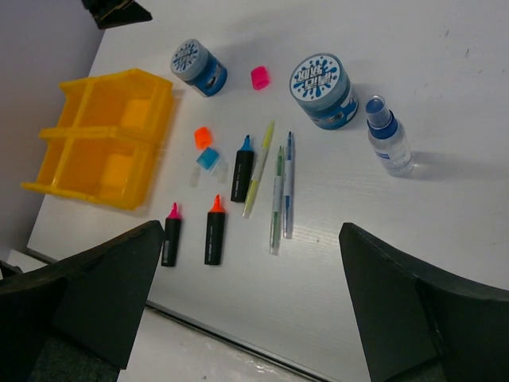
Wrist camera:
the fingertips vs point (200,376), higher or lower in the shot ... higher
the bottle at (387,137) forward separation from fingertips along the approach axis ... 12.4 cm
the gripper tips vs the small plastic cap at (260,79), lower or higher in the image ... lower
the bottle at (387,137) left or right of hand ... right
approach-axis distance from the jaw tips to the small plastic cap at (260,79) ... 34.9 cm
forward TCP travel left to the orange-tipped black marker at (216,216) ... 16.9 cm
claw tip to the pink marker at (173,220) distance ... 35.5 cm
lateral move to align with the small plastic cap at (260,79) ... 0.2 cm right
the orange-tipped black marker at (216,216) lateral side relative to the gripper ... left
